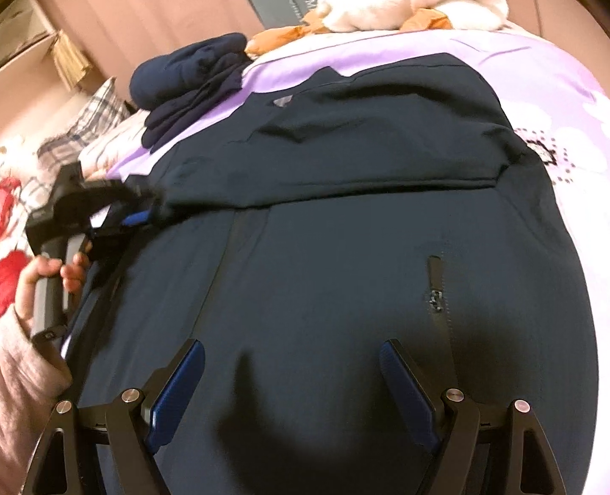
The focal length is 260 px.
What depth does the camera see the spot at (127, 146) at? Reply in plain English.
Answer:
From the lens, the spot at (127, 146) is about 59.7 centimeters away.
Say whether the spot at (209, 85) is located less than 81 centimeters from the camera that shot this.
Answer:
yes
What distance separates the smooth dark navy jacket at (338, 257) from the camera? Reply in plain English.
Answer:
The camera depth at the smooth dark navy jacket at (338, 257) is 15.5 centimeters.
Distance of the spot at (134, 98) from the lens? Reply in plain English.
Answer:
The camera is separated from the spot at (134, 98) by 47.9 centimeters.
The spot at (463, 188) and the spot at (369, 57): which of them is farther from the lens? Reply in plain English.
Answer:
Between the spot at (463, 188) and the spot at (369, 57), the object deeper in the scene is the spot at (369, 57).
